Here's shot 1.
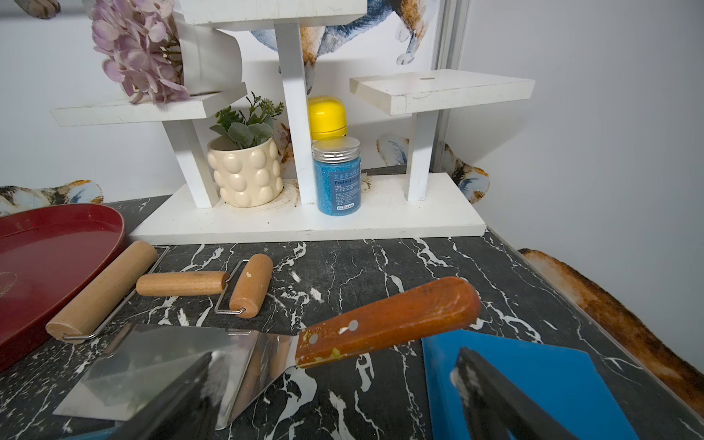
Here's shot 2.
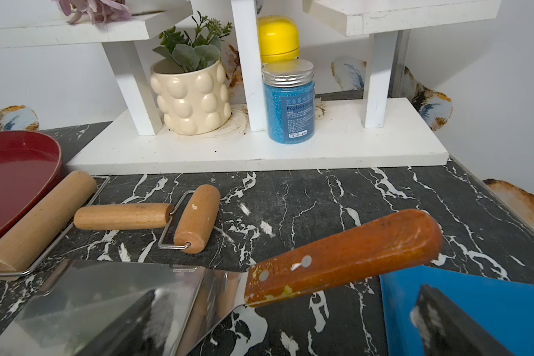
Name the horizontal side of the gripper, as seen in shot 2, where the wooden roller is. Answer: left
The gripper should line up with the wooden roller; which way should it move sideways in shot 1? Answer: left
